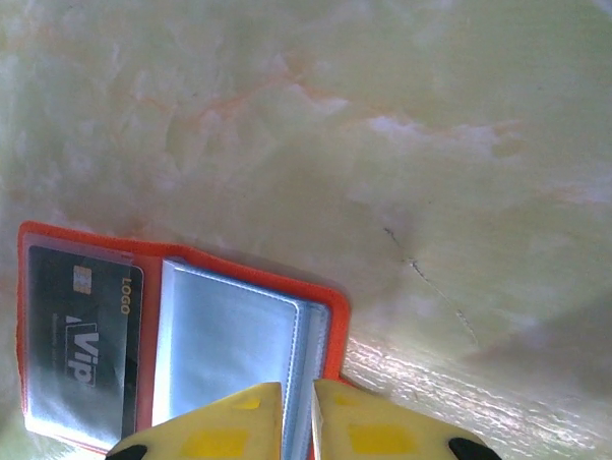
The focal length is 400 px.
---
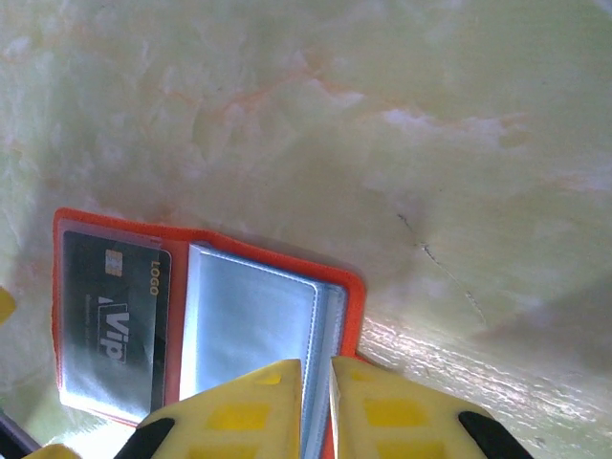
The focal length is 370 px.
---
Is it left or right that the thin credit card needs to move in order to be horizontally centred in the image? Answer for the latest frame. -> right
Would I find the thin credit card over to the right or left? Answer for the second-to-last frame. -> left
